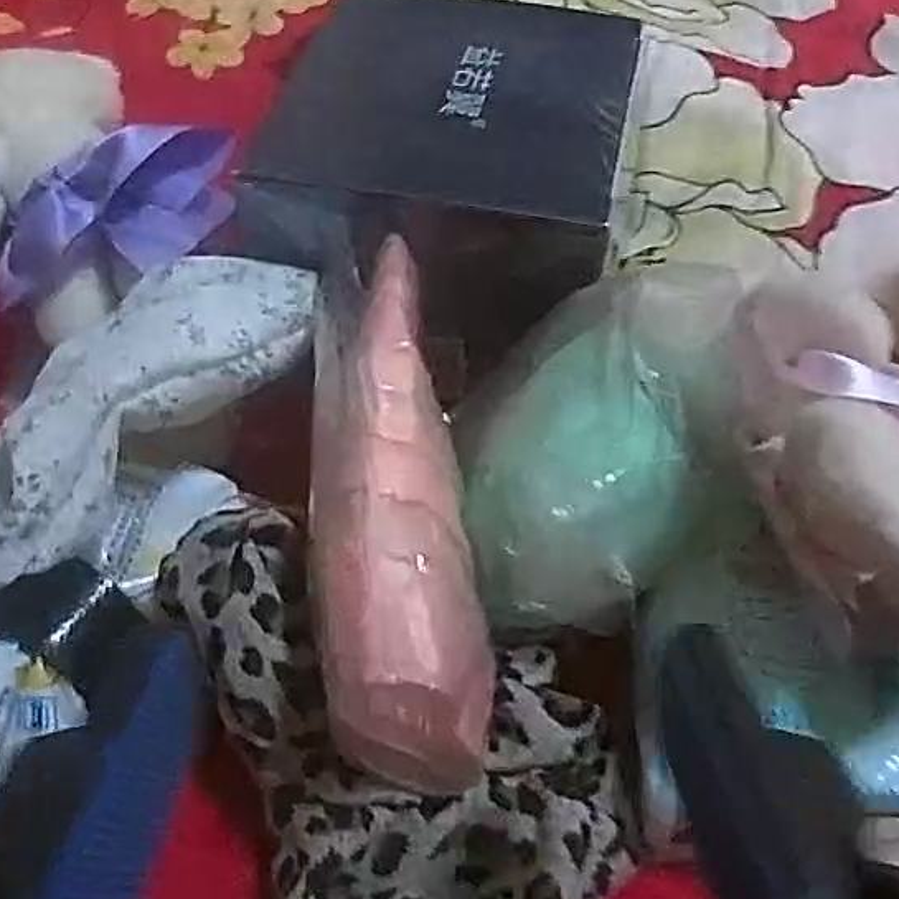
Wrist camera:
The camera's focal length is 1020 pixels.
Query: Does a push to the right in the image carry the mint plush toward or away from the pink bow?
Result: toward
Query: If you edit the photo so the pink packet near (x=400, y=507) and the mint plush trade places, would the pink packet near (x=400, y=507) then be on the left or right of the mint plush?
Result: right
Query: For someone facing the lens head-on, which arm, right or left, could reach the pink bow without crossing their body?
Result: left
